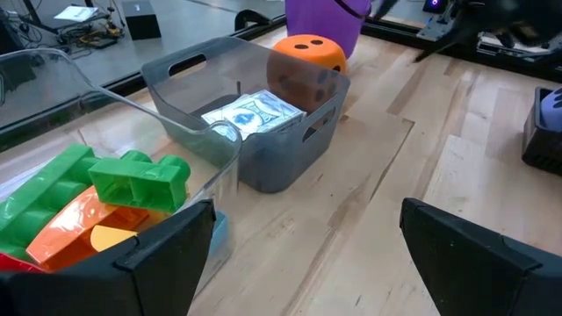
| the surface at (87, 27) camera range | 3.255 m |
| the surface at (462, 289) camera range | 0.075 m |
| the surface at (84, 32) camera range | 3.199 m |
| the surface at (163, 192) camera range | 0.212 m |
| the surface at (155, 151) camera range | 0.319 m |
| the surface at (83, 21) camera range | 3.194 m |
